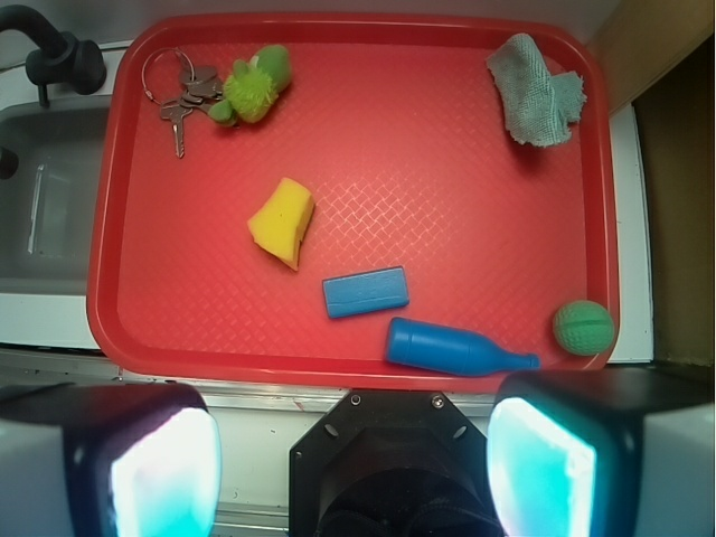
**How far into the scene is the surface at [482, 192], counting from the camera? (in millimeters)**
299

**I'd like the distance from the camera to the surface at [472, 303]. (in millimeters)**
291

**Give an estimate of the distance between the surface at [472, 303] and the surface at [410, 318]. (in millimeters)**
51

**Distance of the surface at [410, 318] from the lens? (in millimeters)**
290

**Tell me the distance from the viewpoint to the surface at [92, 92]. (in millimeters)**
319

